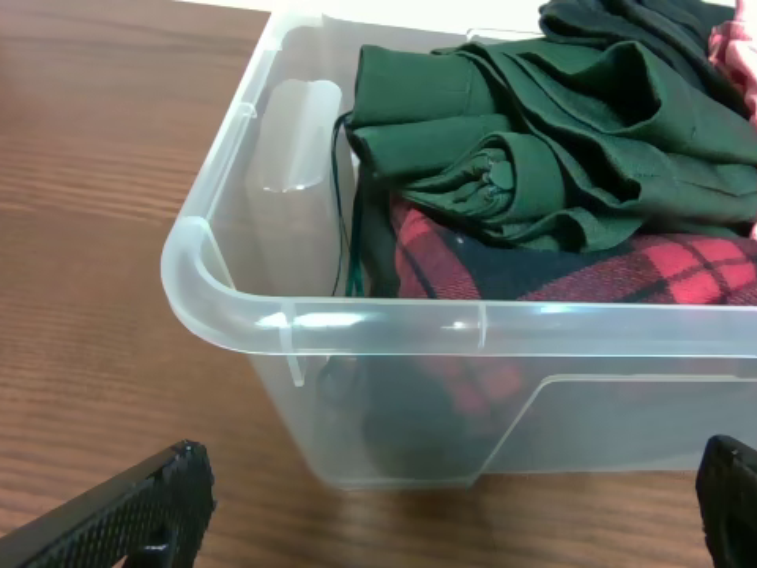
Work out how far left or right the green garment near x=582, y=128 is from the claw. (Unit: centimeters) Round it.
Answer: Right 5 centimeters
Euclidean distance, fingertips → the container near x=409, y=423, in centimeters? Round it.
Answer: 8 centimeters
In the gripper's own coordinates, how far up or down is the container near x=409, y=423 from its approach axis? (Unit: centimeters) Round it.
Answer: Down 5 centimeters
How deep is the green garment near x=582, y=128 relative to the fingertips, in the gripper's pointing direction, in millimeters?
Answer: 98 millimeters
